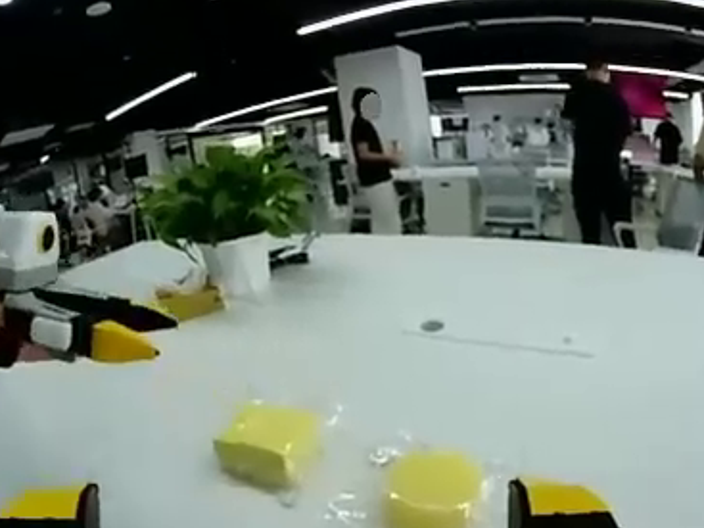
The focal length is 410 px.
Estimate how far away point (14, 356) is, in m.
0.29
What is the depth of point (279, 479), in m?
0.35
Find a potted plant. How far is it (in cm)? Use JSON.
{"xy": [227, 202], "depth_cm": 71.8}
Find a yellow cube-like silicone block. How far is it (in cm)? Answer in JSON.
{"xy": [430, 484], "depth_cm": 27.6}
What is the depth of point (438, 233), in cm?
314.9
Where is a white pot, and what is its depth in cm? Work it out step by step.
Location: (238, 267)
Endpoints: (209, 275), (268, 263)
Size in the image = √((268 - 209)² + (275 - 263)²) = 60 px
Physical size ≈ 12.8 cm
Depth = focal length · physical size / size in the image = 410 · 12.8 / 60 = 87.5 cm
